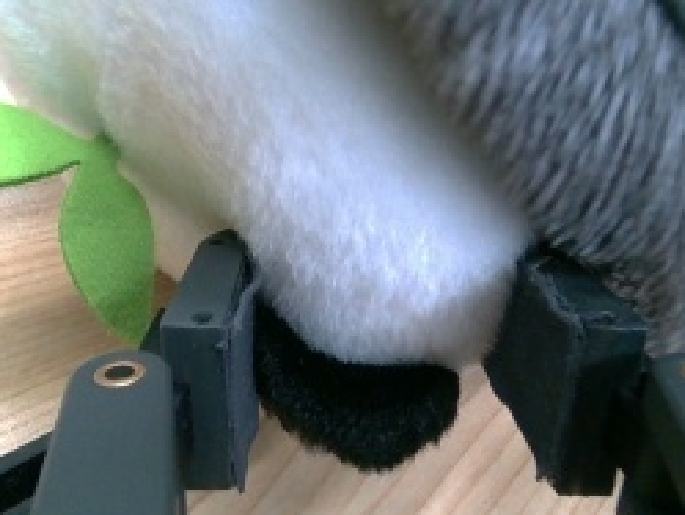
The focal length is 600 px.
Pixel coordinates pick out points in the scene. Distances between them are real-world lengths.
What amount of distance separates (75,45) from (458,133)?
0.07 meters

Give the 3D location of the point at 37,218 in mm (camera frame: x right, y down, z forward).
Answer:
(-74, -9, 141)

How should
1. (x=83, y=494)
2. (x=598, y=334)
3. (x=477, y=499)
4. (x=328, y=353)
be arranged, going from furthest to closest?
(x=477, y=499) > (x=328, y=353) > (x=598, y=334) > (x=83, y=494)

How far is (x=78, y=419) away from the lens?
0.06 metres

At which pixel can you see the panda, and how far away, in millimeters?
(309, 185), 95 millimeters

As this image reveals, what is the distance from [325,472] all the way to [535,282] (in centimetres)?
7.0

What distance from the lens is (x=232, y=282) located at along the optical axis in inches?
3.27

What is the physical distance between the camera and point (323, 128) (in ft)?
0.30

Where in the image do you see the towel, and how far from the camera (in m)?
(623, 114), 0.086 m

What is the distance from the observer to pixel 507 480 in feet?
0.48

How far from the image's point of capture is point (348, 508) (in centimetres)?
12.6

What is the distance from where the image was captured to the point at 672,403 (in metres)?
0.07

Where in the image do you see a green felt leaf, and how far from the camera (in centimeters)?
(103, 238), 10.3 centimeters

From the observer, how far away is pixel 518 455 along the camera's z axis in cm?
15.2

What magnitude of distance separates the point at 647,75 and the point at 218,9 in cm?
6.2

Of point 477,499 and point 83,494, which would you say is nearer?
point 83,494

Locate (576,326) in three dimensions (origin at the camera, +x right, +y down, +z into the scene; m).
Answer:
(0.028, 0.008, 0.073)

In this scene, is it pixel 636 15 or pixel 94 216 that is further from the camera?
pixel 94 216

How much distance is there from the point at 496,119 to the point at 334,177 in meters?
0.03

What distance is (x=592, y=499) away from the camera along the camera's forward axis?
15.2 centimetres
